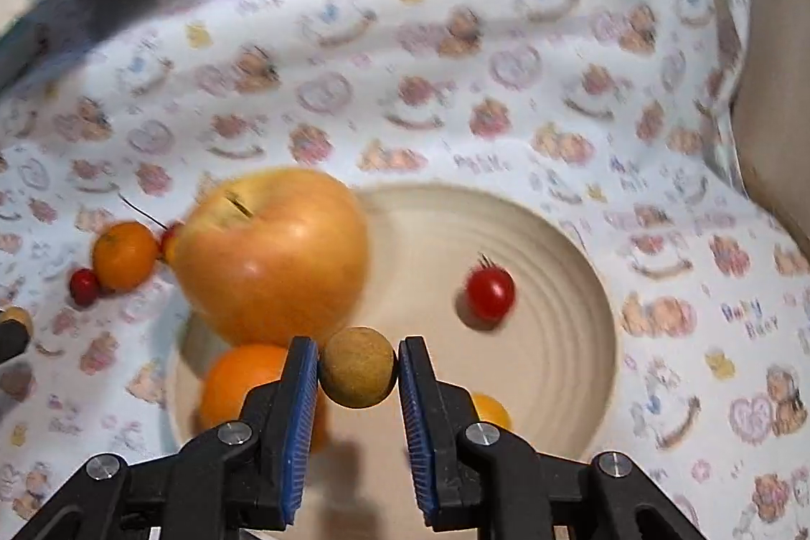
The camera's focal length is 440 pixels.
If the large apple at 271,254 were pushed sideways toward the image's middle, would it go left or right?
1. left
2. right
2. right

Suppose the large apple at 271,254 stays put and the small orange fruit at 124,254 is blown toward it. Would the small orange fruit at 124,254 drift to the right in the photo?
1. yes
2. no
1. yes

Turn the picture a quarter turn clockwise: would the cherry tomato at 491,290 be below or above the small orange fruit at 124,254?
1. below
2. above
1. below

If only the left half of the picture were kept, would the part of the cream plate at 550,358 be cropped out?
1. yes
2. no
1. yes

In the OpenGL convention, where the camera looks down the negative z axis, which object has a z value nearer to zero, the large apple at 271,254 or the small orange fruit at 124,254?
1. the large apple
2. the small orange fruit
1. the large apple

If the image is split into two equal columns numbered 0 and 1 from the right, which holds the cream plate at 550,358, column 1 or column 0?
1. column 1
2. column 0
2. column 0

